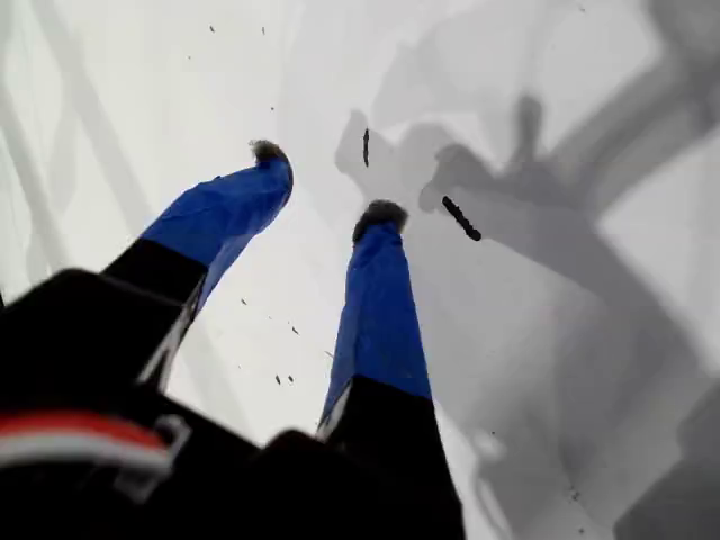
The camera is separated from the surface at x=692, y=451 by 12.9 cm.
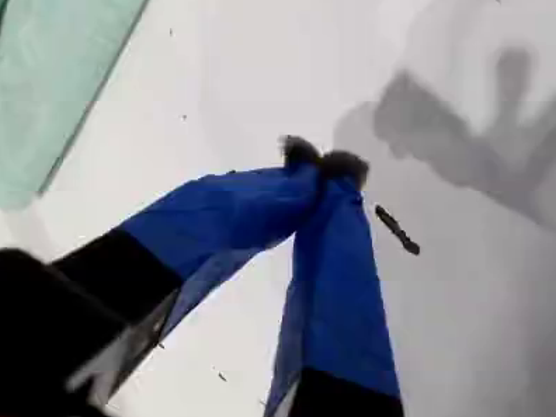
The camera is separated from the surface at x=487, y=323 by 15.6 cm.
